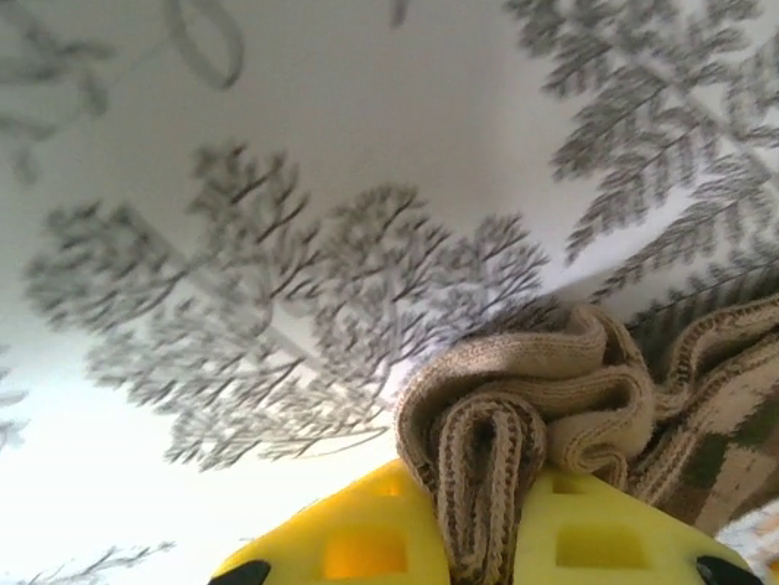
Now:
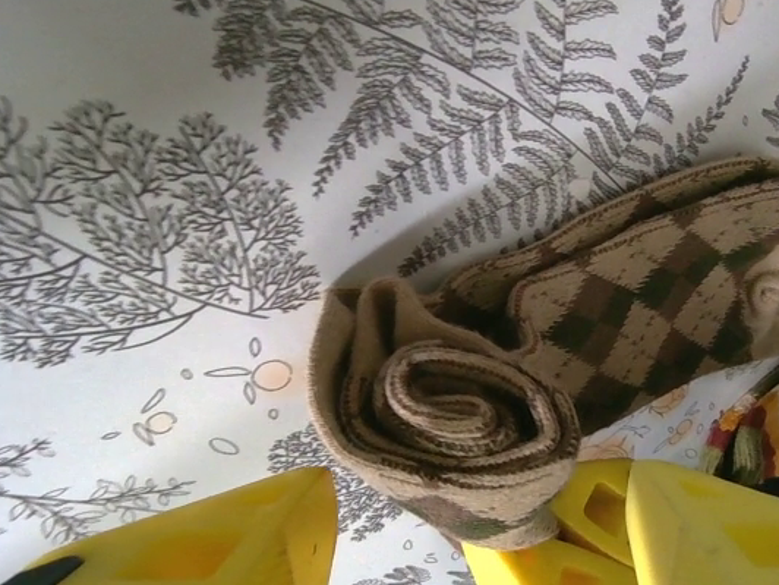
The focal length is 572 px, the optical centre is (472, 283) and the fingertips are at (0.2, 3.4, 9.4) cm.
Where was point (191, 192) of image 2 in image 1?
[452, 303]
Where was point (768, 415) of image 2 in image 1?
out of view
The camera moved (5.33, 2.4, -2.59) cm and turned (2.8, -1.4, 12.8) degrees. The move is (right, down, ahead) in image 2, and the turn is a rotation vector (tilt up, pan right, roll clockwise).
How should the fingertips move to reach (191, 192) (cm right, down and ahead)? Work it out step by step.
In image 1: (452, 303)
Lens distortion: small
Without the rotation = (452, 303) rotated by (-2.8, 1.4, -12.8) degrees = (474, 333)
Disparity in x = 474 - 191 = 283 px
Pixels from centre = 474 - 472 = 2 px
Depth = (focal length × move right - pixels from centre × move ahead) / disparity = (572 × 5.33 - 2 × (-2.59)) / 283 = (3048.76 - (-5.18)) / 283 = 3053.94 / 283 = 10.8 cm
Right of the camera = (x - centre x) × depth / focal length = (191 - 472) × 10.8 / 572 = -5.3 cm
Down from the camera = (y - centre y) × depth / focal length = (192 - 283) × 10.8 / 572 = -1.7 cm
From the fingertips = (right, down, depth) - fingertips = (-5.3, -1.7, 10.8) - (0.2, 3.4, 9.4) = (-5.5, -5.1, 1.4) cm
If I closed now, would that point be between the fingertips? no
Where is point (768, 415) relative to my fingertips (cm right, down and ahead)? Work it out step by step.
In image 1: out of view, so can't triangulate
Depth by eye ≈ 24.3 cm
Right of the camera = (x - centre x) × depth / focal length = (768 - 472) × 24.3 / 572 = 12.6 cm
Down from the camera = (y - centre y) × depth / focal length = (415 - 283) × 24.3 / 572 = 5.6 cm
From the fingertips = (right, down, depth) - fingertips = (12.6, 5.6, 24.3) - (0.2, 3.4, 9.4) = (12.4, 2.2, 14.9) cm
If I closed now, would that point be between the fingertips? no
